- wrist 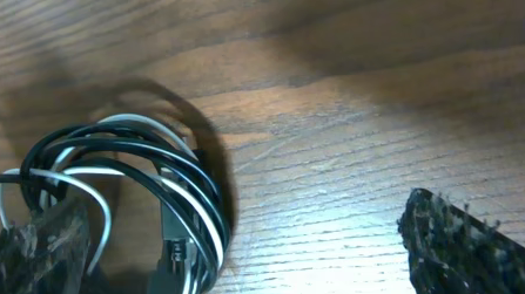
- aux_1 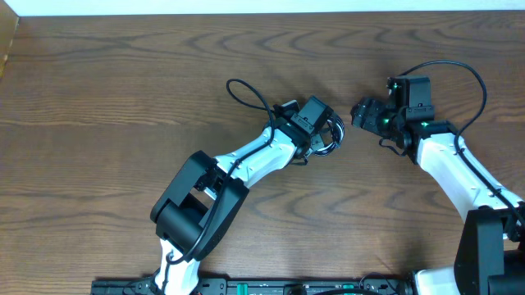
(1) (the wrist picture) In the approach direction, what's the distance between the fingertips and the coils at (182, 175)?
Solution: About 7.0 centimeters.
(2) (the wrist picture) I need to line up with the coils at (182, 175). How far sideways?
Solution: Left 2.5 centimeters.
